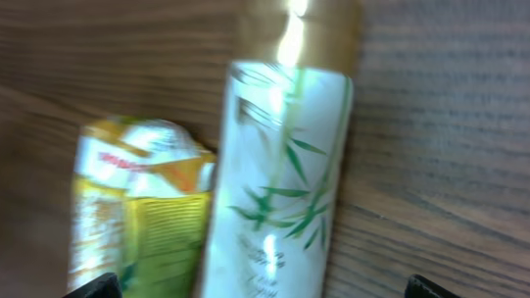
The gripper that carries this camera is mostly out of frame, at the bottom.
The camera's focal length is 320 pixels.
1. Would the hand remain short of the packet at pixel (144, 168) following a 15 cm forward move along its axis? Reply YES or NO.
NO
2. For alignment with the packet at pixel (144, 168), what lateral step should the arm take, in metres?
left 0.053 m
